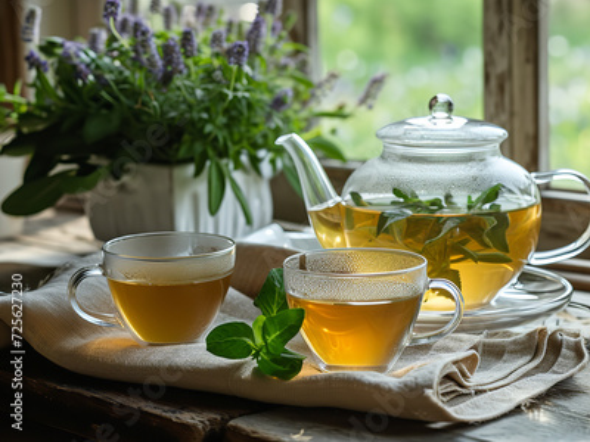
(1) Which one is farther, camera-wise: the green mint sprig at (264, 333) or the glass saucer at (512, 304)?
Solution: the glass saucer
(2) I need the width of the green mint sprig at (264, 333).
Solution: 5.7 cm
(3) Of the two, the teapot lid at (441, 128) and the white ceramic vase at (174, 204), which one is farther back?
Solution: the white ceramic vase
